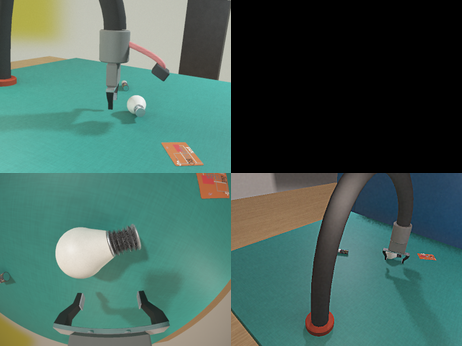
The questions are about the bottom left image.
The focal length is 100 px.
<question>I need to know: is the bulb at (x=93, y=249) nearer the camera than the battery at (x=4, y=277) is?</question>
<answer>yes</answer>
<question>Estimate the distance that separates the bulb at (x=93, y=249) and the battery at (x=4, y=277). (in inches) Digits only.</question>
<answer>9.1</answer>
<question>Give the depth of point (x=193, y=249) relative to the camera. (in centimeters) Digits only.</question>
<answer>12.9</answer>
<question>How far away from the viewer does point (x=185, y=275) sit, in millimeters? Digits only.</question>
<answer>157</answer>
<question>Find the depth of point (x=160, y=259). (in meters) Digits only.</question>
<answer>0.137</answer>
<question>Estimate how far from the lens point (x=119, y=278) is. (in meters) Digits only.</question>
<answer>0.152</answer>
